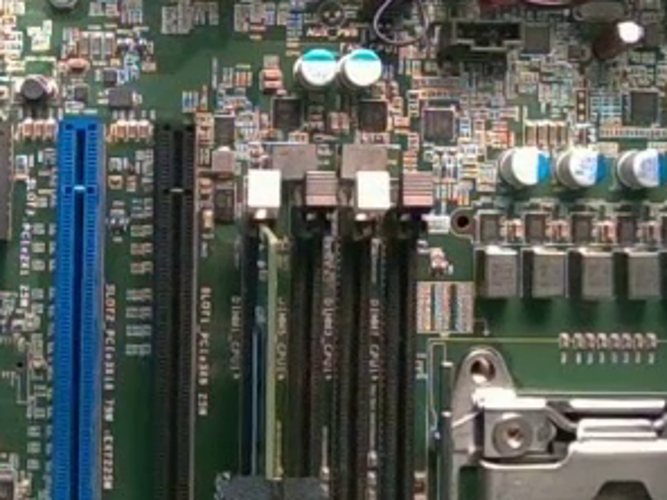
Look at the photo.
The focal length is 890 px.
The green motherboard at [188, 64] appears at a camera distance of 19 centimetres.
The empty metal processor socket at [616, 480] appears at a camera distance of 20 centimetres.
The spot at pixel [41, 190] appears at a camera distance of 19 centimetres.
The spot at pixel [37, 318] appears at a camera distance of 19 centimetres.
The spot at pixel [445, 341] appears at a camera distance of 20 centimetres.
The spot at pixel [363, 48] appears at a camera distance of 20 centimetres.
